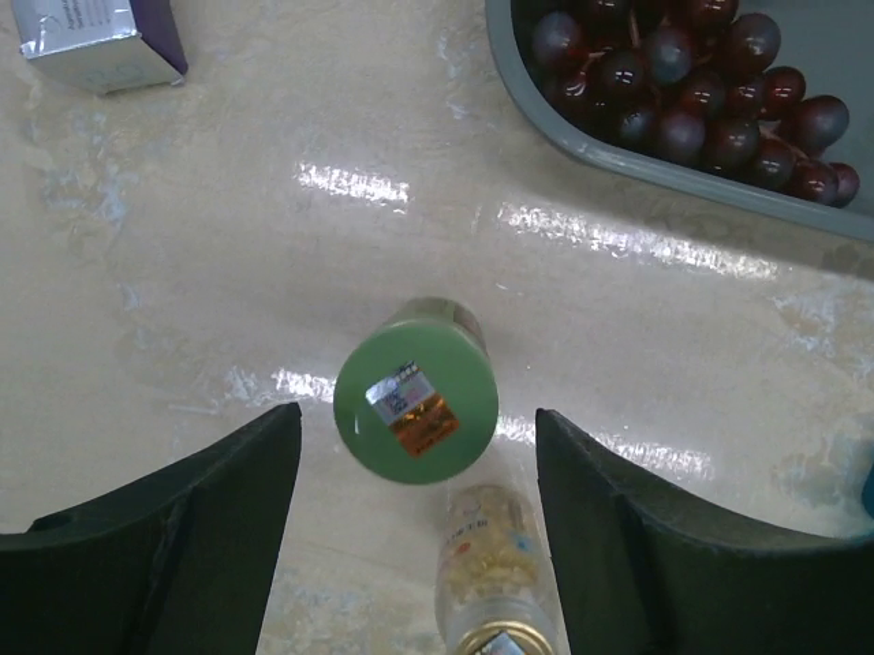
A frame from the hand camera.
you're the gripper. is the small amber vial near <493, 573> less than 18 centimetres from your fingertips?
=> yep
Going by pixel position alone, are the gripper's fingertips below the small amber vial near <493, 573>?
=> Nope.
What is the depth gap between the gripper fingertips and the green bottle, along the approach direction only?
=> The green bottle is 1.1 centimetres ahead.
